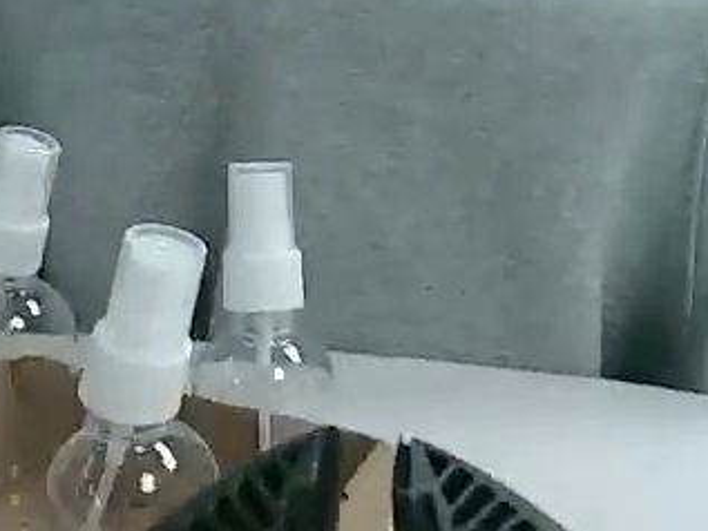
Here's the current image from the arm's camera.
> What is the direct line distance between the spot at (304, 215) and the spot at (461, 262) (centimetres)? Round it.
about 9 centimetres
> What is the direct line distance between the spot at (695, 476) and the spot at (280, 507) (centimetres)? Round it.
about 39 centimetres
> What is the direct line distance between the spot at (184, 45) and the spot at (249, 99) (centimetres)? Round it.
about 4 centimetres
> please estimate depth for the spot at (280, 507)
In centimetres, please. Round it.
about 11 centimetres
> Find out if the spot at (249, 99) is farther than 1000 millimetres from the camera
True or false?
false
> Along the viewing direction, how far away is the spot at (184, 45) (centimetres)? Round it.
about 52 centimetres
